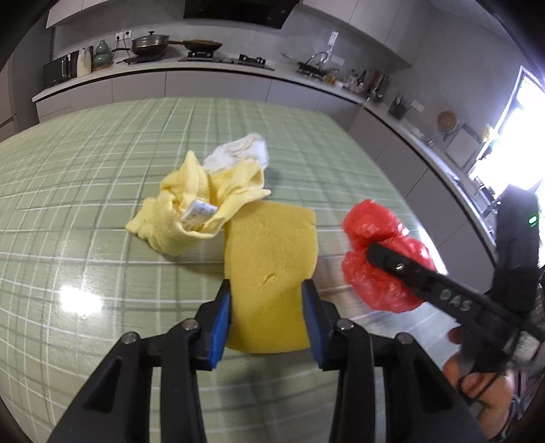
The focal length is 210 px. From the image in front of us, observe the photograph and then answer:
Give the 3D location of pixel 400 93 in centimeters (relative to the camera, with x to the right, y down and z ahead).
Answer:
(143.6, -147.2, 149.9)

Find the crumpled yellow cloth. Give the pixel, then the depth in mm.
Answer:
(193,204), 123 mm

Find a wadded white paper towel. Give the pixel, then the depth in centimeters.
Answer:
[244,151], 22.1 centimeters

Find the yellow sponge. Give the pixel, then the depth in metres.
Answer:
[270, 266], 0.125 metres

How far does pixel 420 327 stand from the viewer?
173 mm

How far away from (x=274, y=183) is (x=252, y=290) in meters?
0.17

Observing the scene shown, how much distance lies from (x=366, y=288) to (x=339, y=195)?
15.7 centimetres

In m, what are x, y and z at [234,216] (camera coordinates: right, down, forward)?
(-0.022, -0.011, 0.139)

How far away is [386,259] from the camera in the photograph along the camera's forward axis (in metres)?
0.14

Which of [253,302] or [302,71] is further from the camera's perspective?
[302,71]

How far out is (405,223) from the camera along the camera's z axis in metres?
0.29

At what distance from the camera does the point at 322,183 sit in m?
0.29

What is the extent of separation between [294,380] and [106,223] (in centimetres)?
22.0

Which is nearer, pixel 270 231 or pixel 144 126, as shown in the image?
pixel 270 231

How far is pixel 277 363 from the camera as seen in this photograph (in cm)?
13.4

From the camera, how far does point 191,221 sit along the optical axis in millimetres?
127

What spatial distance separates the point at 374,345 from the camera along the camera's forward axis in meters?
0.07

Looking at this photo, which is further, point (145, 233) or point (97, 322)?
point (145, 233)

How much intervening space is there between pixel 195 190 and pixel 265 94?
1.56m

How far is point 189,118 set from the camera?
32.4 centimetres

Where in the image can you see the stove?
(200, 57)
